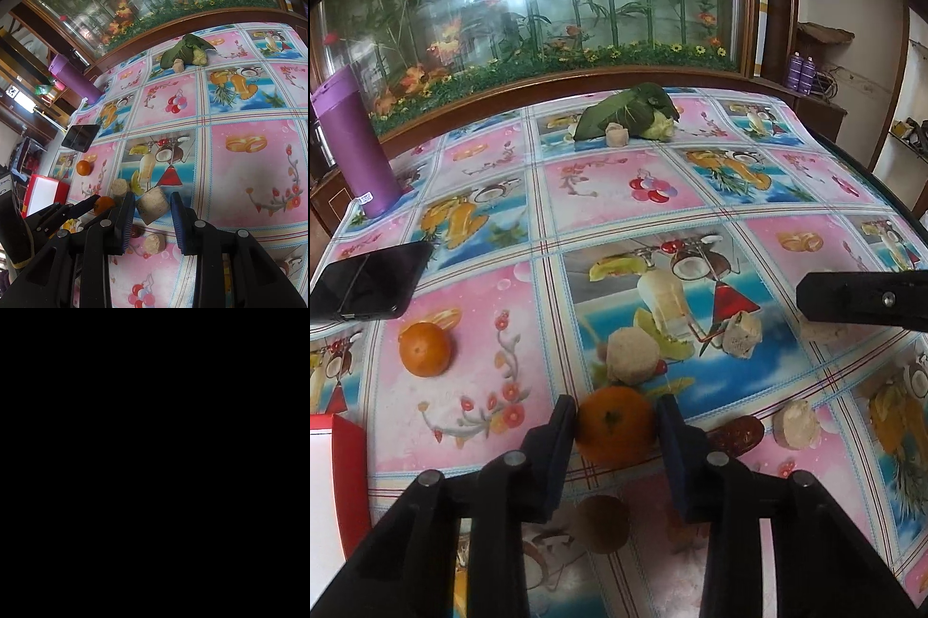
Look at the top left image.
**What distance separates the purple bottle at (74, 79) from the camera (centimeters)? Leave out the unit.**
36.8

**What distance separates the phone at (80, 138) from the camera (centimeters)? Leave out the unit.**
34.9

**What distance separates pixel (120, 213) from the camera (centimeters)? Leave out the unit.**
8.9

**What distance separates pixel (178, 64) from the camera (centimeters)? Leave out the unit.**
27.4

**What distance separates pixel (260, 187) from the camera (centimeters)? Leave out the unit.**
12.0

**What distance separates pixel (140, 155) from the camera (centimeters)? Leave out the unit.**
22.3

